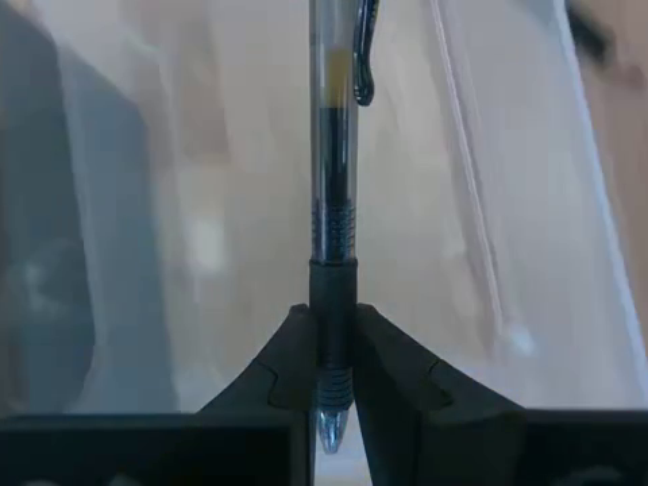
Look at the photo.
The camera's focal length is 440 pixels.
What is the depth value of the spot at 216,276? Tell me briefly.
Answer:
Somewhere near 18.8 cm.
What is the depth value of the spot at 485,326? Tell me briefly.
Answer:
Somewhere near 16.8 cm.
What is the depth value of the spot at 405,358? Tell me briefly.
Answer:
Somewhere near 7.6 cm.
